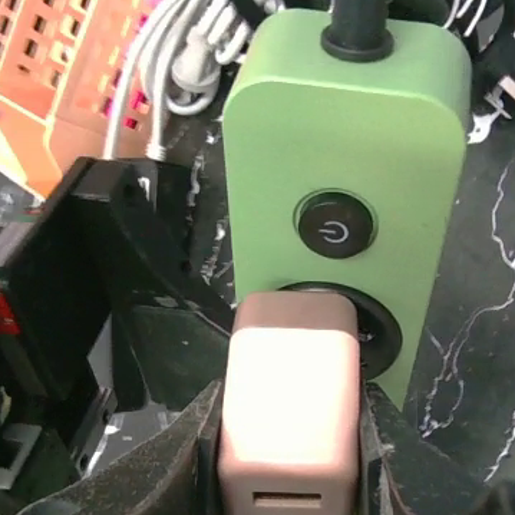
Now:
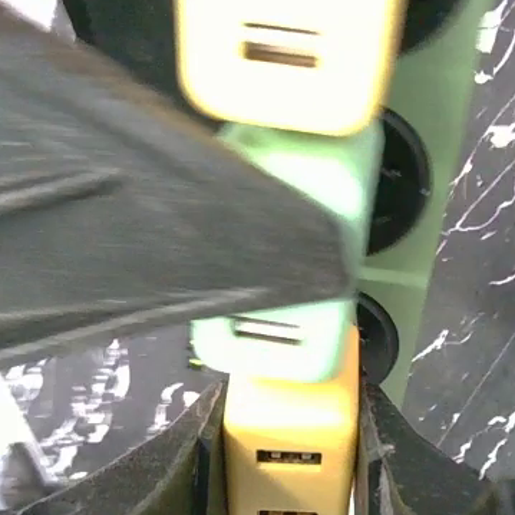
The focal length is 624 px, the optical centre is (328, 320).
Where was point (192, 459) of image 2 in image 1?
on the gripper
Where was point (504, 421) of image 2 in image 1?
hidden
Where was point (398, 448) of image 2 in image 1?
on the gripper
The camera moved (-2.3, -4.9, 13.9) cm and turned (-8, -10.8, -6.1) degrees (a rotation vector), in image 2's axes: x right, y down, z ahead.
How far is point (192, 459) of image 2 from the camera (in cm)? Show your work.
In image 1: it moves with the camera, so can't triangulate
Estimated depth ≈ 10.1 cm
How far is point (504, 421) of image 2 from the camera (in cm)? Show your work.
In image 1: hidden, so can't triangulate
Estimated depth ≈ 26.9 cm
